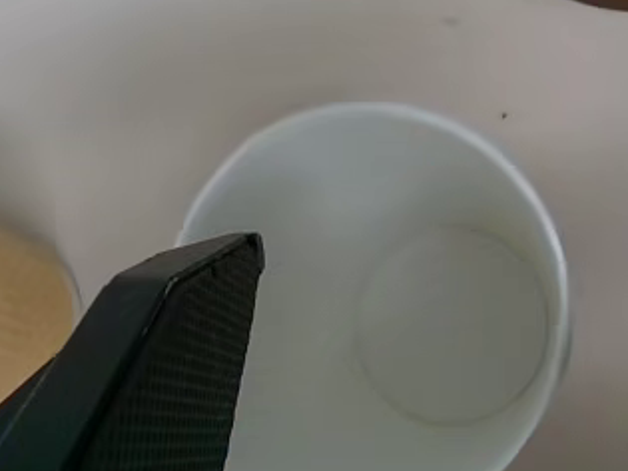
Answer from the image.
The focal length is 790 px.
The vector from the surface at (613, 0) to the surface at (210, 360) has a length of 16.1 cm.
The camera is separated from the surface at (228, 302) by 9.6 cm.
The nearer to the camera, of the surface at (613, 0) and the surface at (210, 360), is the surface at (210, 360).
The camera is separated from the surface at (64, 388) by 6.9 cm.
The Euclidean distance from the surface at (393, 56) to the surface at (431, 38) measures 1.2 cm.
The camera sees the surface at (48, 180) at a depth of 26.1 cm.
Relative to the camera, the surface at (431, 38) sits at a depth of 22.2 cm.
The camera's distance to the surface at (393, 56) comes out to 22.7 cm.
